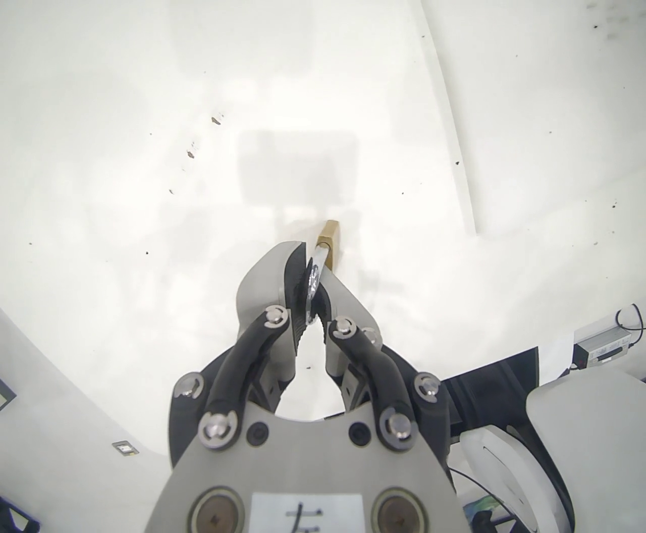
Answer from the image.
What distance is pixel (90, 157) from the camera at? ~13.7 centimetres.
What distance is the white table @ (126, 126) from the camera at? ~13.1 centimetres.
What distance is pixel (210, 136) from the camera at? ~13.5 centimetres.
